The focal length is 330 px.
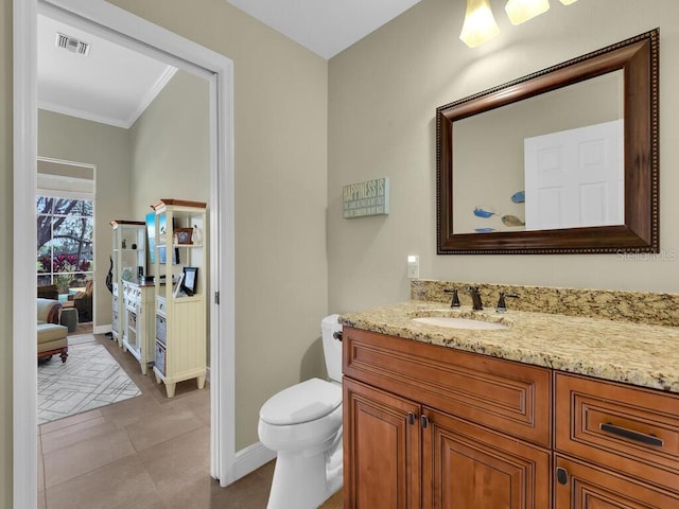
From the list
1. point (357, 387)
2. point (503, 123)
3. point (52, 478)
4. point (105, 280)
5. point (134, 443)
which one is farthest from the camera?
point (105, 280)

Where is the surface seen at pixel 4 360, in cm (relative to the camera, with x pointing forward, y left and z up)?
(119, 122, -38)

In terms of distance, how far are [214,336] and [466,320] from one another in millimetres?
1304

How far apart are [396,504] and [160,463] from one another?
4.96 feet

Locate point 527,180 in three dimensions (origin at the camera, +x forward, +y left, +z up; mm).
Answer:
(1427, -825, 323)

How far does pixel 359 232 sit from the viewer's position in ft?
6.91

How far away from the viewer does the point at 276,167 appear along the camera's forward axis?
2020 mm

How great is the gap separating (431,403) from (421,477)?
258 mm

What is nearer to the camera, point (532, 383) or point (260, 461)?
point (532, 383)

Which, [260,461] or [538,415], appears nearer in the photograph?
[538,415]

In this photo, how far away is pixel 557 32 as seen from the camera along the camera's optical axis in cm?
134

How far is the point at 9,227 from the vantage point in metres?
1.20

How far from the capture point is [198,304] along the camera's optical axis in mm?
2984

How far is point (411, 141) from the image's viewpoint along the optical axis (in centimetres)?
183

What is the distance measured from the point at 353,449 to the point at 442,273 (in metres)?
0.93

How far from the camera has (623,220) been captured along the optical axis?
3.93 ft

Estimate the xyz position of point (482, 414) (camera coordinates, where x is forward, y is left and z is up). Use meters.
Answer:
(0.93, -0.41, -0.46)

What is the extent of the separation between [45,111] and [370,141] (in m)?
4.99

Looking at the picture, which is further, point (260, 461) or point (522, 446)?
point (260, 461)

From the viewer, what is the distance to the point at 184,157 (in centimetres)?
345

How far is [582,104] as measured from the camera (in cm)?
129

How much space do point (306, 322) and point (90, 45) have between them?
128 inches

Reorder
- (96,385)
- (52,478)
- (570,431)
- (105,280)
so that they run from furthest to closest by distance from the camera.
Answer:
1. (105,280)
2. (96,385)
3. (52,478)
4. (570,431)
